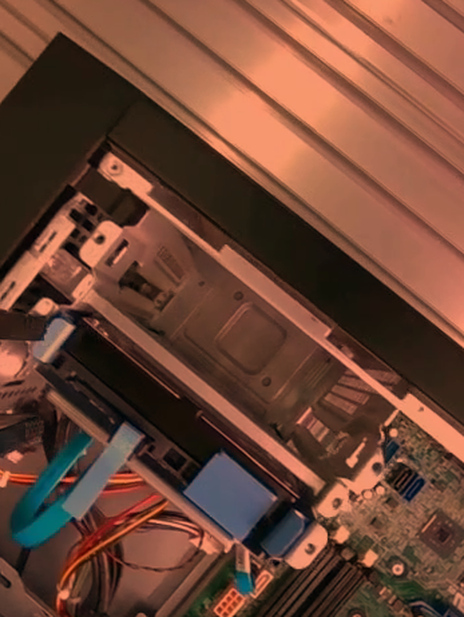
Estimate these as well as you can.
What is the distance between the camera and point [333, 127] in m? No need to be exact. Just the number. 0.35
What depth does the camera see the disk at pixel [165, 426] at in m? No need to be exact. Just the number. 0.18
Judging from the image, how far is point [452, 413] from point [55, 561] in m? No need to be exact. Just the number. 0.28
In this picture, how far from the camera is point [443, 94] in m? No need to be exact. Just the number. 0.35
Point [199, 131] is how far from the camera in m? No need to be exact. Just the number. 0.35
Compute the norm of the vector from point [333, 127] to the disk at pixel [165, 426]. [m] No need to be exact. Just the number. 0.25
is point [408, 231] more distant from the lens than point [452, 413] yep
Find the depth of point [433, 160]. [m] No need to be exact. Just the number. 0.35
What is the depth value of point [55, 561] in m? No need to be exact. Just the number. 0.33
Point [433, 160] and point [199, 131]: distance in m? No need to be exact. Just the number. 0.15
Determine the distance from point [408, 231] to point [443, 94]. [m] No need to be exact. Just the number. 0.09
